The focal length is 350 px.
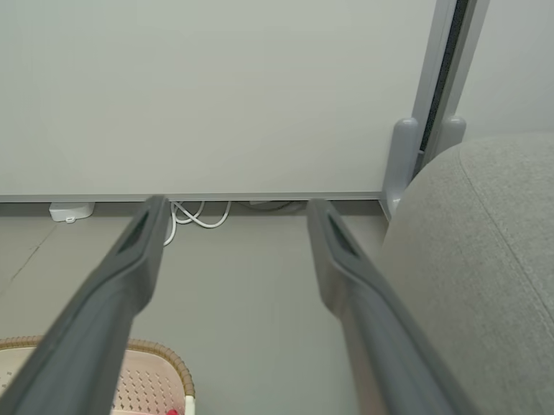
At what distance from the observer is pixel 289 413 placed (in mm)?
484

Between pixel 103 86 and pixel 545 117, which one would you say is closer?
pixel 103 86

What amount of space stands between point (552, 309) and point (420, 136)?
490 millimetres

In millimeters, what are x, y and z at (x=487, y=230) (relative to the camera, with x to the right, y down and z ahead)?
(159, 17, 280)

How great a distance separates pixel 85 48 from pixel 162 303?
0.45m

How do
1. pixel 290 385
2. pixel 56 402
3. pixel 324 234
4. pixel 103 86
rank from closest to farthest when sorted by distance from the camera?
pixel 56 402, pixel 324 234, pixel 290 385, pixel 103 86

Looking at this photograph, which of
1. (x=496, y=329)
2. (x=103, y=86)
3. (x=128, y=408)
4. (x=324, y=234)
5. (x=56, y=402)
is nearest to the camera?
(x=56, y=402)

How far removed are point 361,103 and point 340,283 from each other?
578 mm

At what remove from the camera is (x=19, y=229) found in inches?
29.48

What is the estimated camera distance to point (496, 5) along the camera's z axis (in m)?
0.51

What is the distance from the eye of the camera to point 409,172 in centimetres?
69.9

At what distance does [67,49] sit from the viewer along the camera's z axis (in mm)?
529

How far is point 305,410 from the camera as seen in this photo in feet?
1.60

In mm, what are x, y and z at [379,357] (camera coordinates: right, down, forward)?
(18, 26, 65)

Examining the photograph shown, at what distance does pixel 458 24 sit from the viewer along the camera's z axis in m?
0.54

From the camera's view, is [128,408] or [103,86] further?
[103,86]

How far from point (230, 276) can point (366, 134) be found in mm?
362

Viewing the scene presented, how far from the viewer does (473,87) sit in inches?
23.46

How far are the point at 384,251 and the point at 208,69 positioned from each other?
1.280 ft

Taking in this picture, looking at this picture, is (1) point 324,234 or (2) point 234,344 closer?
(1) point 324,234

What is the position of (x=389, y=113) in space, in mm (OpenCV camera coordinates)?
(193, -164, 622)

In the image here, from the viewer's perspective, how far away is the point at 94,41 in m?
0.52

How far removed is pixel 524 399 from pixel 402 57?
1.635 feet
